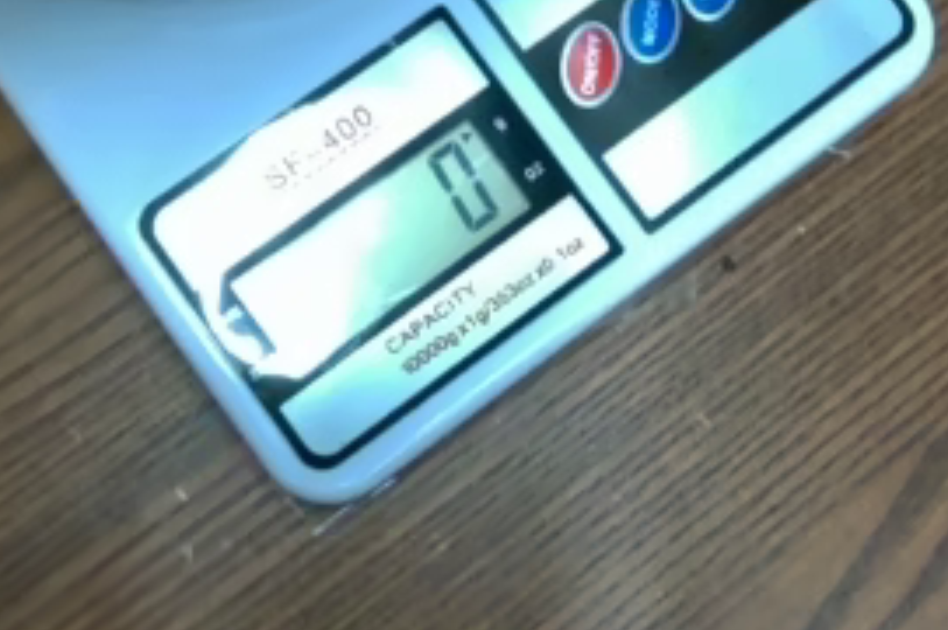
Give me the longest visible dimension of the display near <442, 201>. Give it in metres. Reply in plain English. Estimated 0.052 m.
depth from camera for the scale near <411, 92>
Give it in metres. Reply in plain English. Roughly 0.205 m.
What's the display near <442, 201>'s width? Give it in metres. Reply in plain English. 0.020 m wide.
